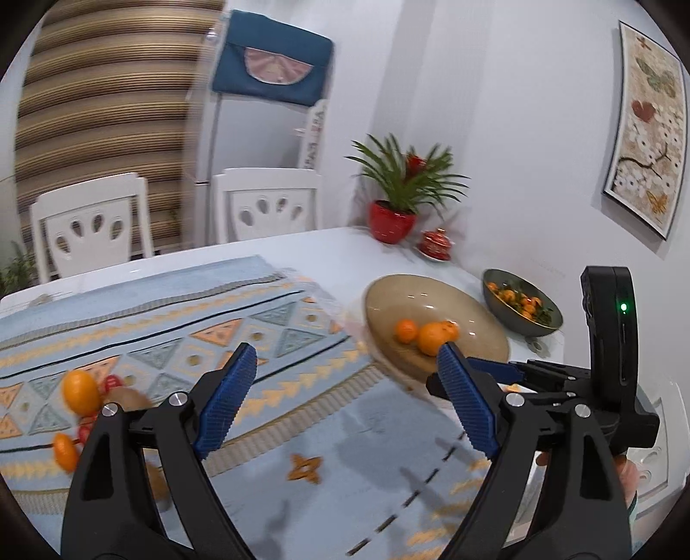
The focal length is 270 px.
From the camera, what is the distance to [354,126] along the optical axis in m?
0.783

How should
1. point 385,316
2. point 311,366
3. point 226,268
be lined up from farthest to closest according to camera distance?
point 226,268 → point 385,316 → point 311,366

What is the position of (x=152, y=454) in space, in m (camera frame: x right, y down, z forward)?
(-0.201, 0.186, 0.175)

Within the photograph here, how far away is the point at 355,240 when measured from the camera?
0.805 metres

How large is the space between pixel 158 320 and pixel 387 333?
380 millimetres

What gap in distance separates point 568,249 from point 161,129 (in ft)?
6.666

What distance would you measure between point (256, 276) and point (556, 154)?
33.46 inches

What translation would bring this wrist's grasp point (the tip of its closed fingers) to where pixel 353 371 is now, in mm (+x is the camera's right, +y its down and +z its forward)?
(12, 99, 226)

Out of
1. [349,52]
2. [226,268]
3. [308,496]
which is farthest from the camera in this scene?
[349,52]

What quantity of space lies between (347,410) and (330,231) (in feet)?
2.018

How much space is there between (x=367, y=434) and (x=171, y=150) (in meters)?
1.785

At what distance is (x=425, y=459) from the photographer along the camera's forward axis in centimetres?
25.1

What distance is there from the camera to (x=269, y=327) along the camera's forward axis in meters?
0.389

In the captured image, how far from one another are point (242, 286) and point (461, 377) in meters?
0.433

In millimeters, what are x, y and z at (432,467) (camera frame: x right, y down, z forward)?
(102, 224, 241)

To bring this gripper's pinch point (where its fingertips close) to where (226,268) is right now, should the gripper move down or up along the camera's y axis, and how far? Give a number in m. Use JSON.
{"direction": "up", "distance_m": 0.052}

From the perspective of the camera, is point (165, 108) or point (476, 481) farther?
point (165, 108)

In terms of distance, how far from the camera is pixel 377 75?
664 mm

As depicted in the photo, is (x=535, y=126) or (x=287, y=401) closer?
(x=287, y=401)

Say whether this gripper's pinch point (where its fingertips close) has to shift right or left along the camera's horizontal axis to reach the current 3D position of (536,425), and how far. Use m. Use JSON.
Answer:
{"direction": "right", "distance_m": 0.059}

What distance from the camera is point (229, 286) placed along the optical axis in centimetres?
45.2

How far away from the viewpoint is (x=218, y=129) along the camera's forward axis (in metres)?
0.898

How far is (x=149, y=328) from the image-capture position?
1.014ft

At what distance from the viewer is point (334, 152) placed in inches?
34.28

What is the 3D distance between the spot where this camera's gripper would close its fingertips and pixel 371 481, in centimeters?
20.6

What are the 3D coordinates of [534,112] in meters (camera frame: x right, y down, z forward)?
(0.559, -0.485, 0.520)
